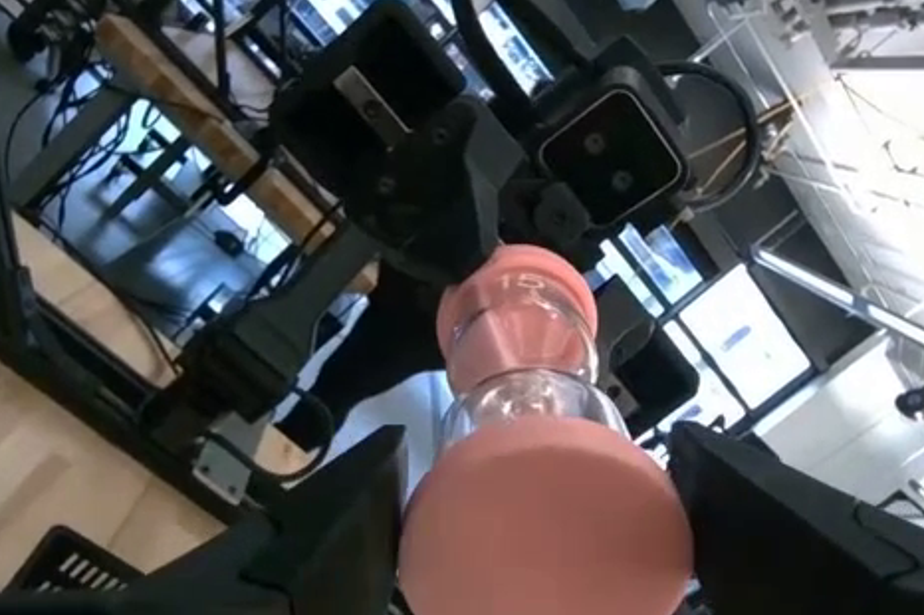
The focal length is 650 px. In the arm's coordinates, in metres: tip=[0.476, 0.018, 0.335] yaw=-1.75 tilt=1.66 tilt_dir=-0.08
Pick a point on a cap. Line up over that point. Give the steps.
Cap: pixel (534, 514)
Going straight down, the gripper lands at: (552, 457)
Error right in the image ≈ -0.003 m
Error up in the image ≈ -0.020 m
Image right, in the arm's axes = (cos(yaw), sin(yaw)) = (cos(-1.75), sin(-1.75)) = (-0.178, -0.984)
Image up, in the arm's axes = (-sin(yaw), cos(yaw)) = (0.984, -0.178)
Move = error right · image right + error up · image up = -0.003 · (-0.178, -0.984) + (-0.020) · (0.984, -0.178) = (-0.019, 0.007) m
Target = tip + move = (0.476, 0.018) + (-0.019, 0.007) = (0.457, 0.025) m
Distance to move = √((-0.019)² + 0.007²) = 0.02025 m
Lined up before moving (within 0.02 m)? 0.02025 ≥ 0.02, so no
